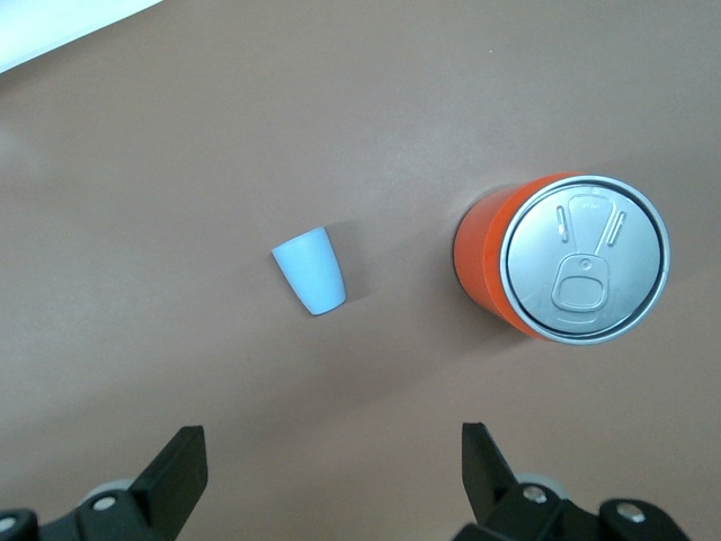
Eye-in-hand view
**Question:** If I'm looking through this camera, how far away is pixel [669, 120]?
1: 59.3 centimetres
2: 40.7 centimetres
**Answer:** 1

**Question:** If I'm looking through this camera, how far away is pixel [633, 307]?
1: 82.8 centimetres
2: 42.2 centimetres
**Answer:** 2

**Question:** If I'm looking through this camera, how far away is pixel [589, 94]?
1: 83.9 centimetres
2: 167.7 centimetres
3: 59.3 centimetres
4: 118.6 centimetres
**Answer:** 3

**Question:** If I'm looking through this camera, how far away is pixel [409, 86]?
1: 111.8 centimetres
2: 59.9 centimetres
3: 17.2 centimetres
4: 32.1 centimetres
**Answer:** 2

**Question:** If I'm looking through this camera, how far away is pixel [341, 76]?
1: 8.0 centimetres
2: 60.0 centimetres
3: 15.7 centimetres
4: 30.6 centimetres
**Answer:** 2

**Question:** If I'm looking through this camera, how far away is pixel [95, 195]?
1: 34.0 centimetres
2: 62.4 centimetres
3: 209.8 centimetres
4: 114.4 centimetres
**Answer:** 2

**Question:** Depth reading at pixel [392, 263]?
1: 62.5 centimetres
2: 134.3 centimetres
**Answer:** 1

